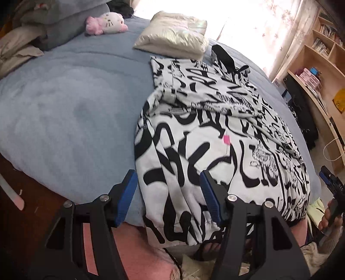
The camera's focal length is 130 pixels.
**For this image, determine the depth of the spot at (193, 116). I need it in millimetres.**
294 mm

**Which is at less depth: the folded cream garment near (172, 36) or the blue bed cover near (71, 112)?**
The blue bed cover

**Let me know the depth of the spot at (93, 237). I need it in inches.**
1.7 in

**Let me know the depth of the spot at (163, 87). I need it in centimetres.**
30.9 cm

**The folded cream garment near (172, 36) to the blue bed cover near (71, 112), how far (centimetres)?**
49.7 cm

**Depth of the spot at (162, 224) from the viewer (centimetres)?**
14.3 cm

